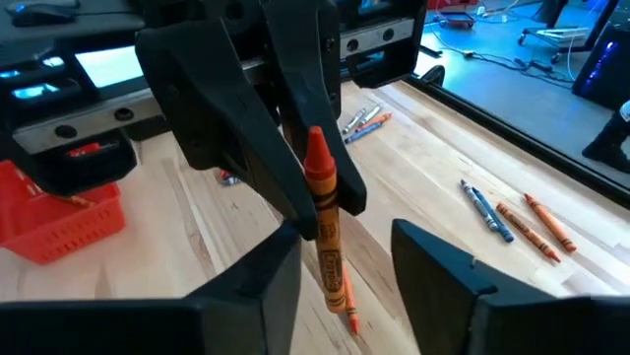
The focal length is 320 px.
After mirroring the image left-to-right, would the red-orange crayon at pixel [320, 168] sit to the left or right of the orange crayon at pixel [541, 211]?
right
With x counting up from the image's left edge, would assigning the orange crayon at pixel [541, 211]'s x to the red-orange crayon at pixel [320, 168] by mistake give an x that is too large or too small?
too large
